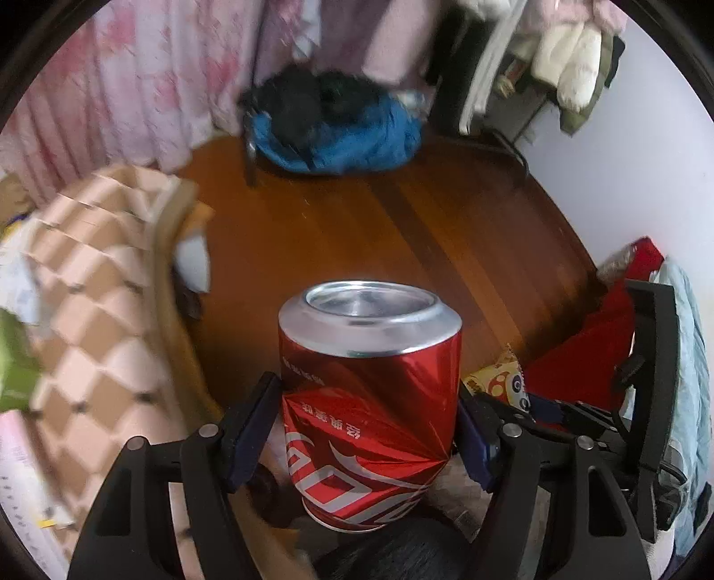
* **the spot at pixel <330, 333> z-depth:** 3.4 inches
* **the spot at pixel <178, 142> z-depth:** 25.9 inches
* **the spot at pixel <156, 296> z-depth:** 10.0 inches
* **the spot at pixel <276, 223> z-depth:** 29.4 inches
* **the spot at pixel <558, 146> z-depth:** 39.9 inches
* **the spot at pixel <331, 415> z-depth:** 3.4 inches
